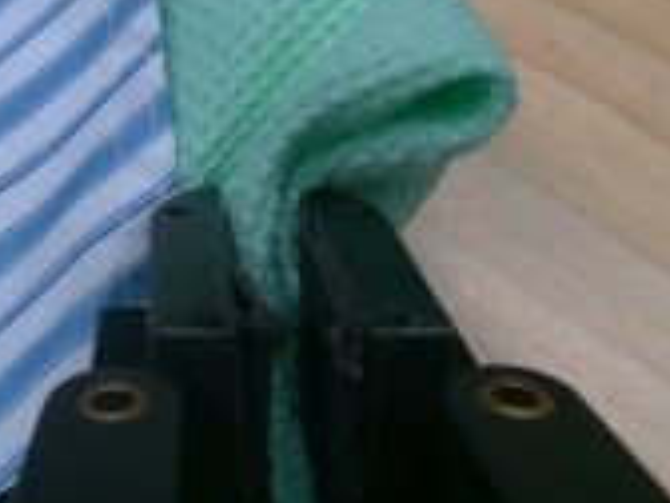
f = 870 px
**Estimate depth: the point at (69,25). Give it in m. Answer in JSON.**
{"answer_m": 0.113}

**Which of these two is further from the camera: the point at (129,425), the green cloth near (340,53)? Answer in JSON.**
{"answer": "green cloth near (340,53)"}

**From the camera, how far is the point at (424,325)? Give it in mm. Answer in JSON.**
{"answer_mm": 74}

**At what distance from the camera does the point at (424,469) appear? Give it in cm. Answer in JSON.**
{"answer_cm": 7.6}

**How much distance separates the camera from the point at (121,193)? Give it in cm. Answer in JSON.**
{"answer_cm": 10.4}

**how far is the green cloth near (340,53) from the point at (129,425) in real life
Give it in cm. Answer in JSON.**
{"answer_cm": 4.8}

